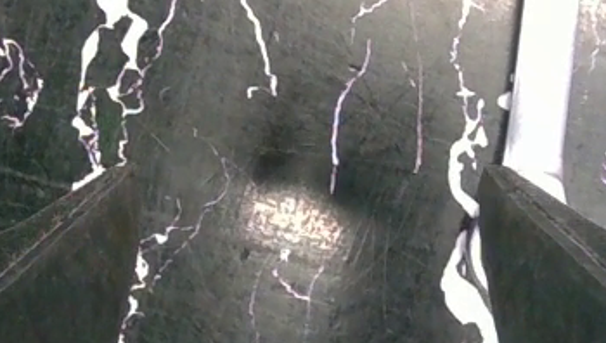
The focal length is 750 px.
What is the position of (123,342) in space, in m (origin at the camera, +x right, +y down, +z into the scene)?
(-0.064, 0.061, 0.280)

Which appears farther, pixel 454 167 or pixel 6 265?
pixel 454 167

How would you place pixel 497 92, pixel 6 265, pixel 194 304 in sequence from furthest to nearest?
pixel 194 304 > pixel 497 92 > pixel 6 265

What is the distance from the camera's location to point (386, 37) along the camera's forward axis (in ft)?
0.826

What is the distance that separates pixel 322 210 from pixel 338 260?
1.8 cm

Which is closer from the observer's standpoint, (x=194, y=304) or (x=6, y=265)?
(x=6, y=265)

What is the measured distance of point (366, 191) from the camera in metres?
0.261

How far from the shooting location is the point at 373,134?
25.8 centimetres

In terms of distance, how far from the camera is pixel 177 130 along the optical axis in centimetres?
26.5

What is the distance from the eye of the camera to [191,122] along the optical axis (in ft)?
0.865

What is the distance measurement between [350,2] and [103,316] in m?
0.157

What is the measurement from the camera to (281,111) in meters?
0.260

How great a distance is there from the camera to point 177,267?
0.273 m

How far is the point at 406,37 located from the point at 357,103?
28 millimetres

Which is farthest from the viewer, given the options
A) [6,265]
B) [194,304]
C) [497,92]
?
[194,304]

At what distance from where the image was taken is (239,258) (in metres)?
0.270

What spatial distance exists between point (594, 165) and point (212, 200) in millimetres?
131

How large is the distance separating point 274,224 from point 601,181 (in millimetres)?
112

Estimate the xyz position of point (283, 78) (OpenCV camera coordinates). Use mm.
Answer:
(-7, -32, 258)

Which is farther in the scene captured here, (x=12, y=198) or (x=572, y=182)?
(x=12, y=198)

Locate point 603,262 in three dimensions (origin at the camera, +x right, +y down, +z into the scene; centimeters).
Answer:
(3.8, 1.1, 9.6)

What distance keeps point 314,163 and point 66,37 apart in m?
0.098

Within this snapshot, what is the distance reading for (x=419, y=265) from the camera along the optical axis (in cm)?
26.4
